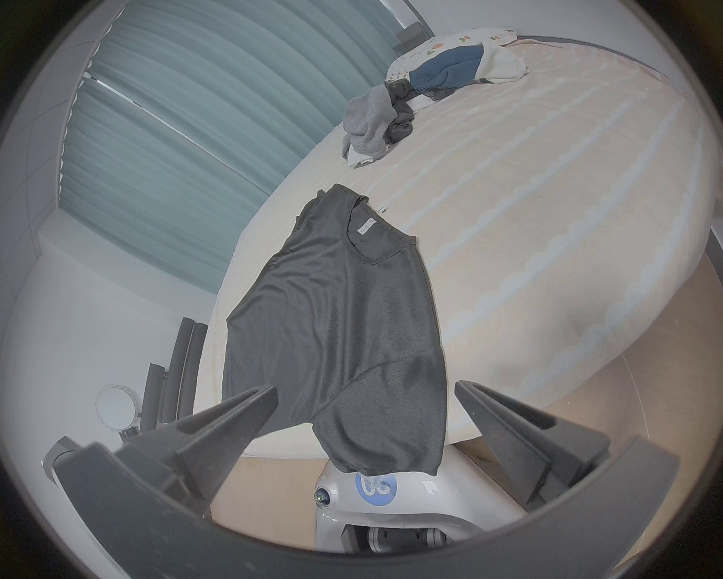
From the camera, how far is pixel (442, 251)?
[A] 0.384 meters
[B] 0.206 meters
B
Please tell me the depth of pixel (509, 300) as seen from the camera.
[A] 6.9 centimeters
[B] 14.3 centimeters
B
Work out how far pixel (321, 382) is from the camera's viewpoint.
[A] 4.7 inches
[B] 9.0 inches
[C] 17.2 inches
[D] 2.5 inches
B
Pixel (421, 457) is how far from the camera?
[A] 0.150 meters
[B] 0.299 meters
A
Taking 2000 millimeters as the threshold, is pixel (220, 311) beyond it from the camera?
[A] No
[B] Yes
A
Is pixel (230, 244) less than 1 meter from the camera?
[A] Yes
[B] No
B
